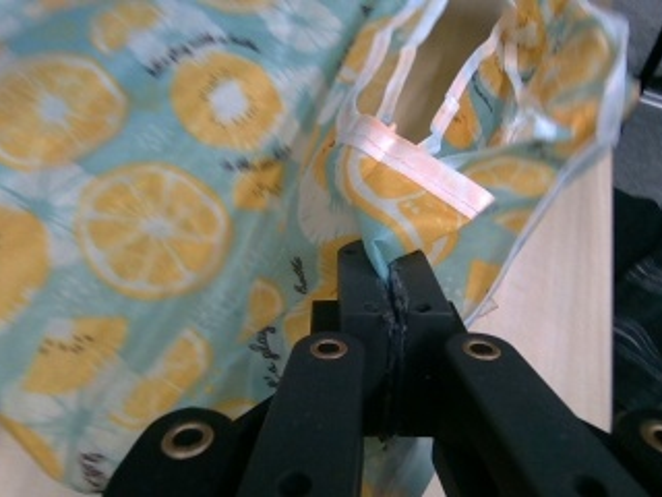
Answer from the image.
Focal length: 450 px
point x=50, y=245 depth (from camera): 0.173 meters.
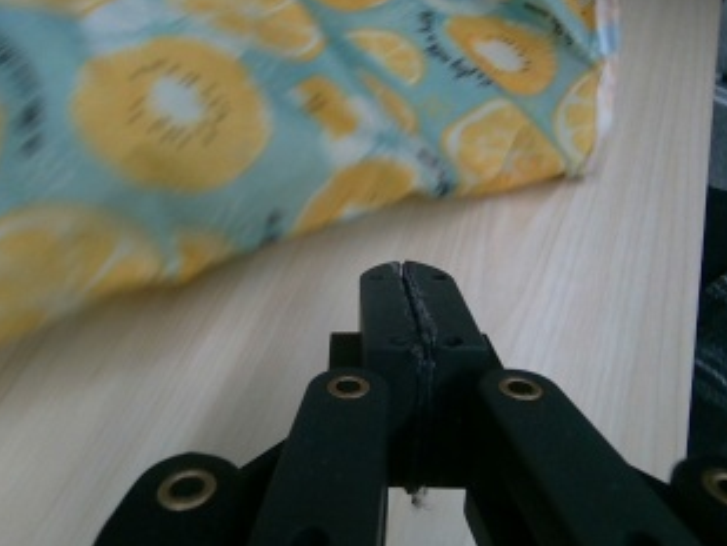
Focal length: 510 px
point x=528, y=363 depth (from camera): 0.160 meters.
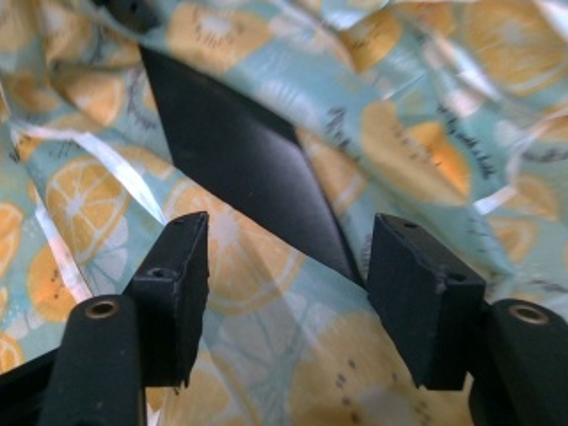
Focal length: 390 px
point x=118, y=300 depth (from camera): 0.067 meters.
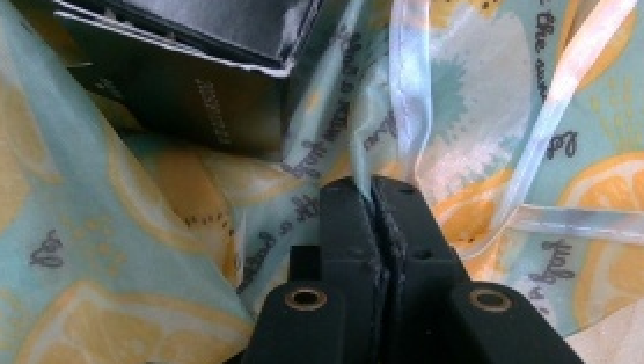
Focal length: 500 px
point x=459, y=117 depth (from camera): 0.099 meters.
